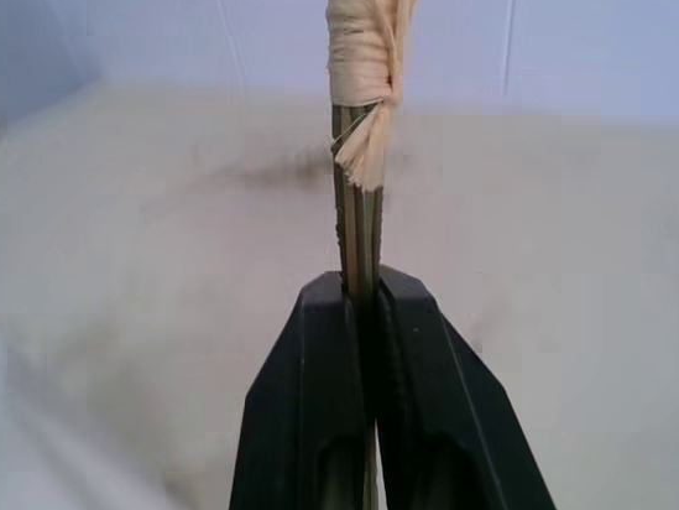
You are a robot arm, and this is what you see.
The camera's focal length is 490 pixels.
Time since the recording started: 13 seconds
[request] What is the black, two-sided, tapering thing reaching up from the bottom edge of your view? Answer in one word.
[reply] Gripper
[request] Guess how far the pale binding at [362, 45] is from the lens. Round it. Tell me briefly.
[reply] 3 inches.
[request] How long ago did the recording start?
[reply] The recording started 13 seconds ago.
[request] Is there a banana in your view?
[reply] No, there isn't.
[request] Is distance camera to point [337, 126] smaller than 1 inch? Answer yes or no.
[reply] No.
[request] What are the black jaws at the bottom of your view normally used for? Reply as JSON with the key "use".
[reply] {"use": "gripping and holding objects"}
